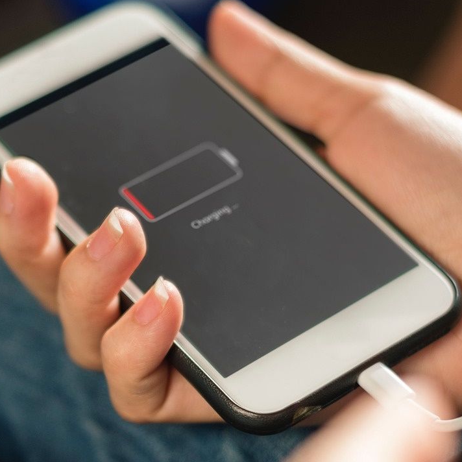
The black phone case has a depth from the camera of 36.1 cm.
The smartphone at pixel (213, 211) has a depth from the camera of 39.4 cm.
Pixel (174, 167) has a depth from the camera of 40.3 cm.
Pixel (180, 413) has a depth from the camera of 38.4 cm.
Pixel (381, 178) has a depth from the camera of 40.0 cm.
